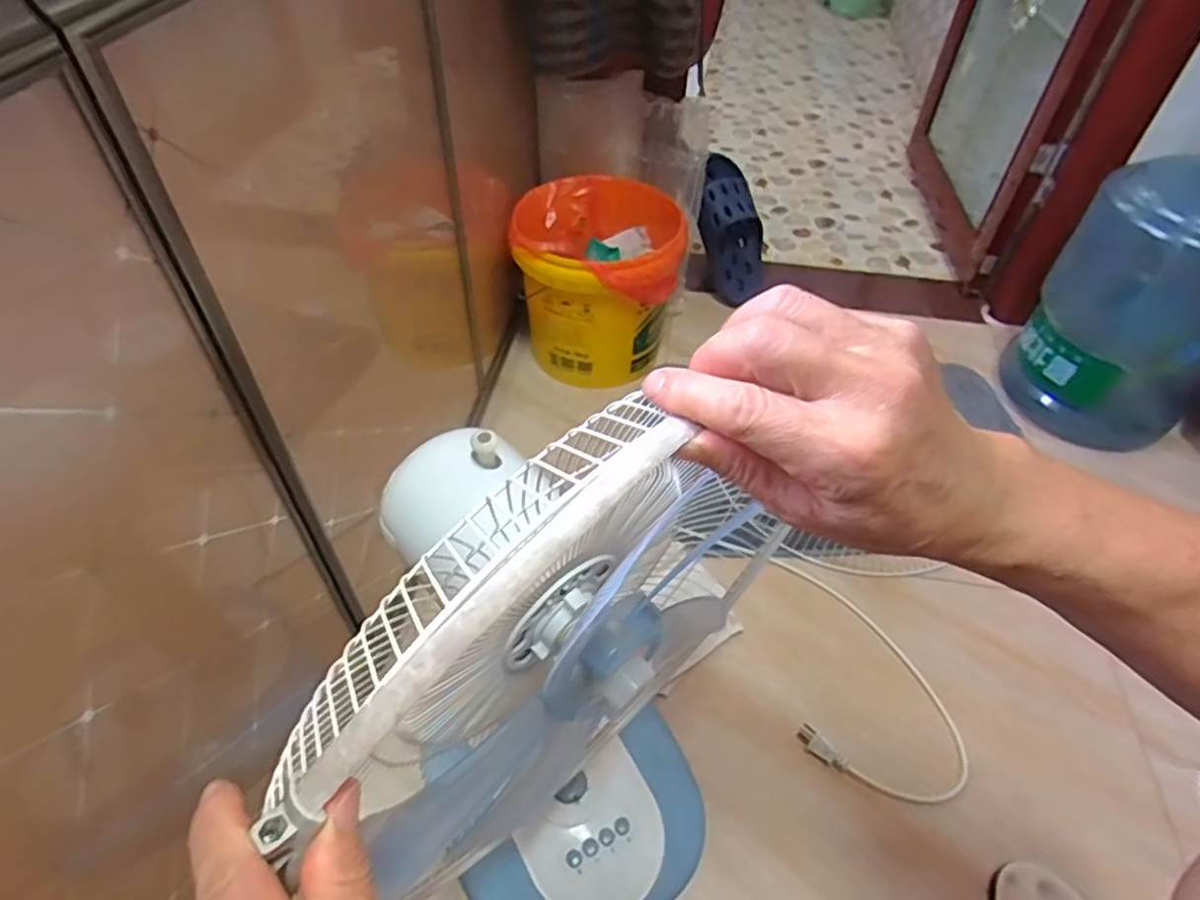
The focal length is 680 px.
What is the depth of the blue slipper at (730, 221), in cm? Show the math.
Edge pixels: (711, 152), (738, 306)
True span parallel to the image plane ≈ 28.8 cm
Span in pixels = √((738 - 711)² + (306 - 152)²) = 156 px
Distance = focal length × true span / span in pixels = 680 × 28.8 / 156 = 125.5 cm
